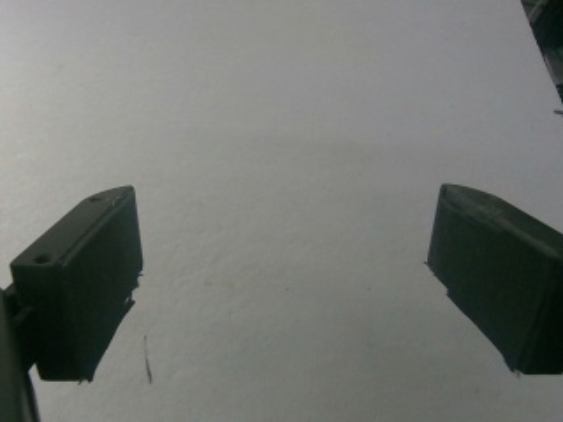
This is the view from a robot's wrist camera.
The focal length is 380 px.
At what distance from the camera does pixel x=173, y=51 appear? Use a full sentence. In camera coordinates, pixel x=173, y=51 has a depth of 7.9 in.
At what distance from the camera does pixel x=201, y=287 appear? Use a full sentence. In camera coordinates, pixel x=201, y=287 has a depth of 5.2 in.
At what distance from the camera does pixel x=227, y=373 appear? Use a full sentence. In camera coordinates, pixel x=227, y=373 has a depth of 4.7 in.
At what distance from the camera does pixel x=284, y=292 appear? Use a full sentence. In camera coordinates, pixel x=284, y=292 has a depth of 5.2 in.
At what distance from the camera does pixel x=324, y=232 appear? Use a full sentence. In camera coordinates, pixel x=324, y=232 has a depth of 5.7 in.
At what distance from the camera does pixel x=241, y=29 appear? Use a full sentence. In camera coordinates, pixel x=241, y=29 has a depth of 8.3 in.
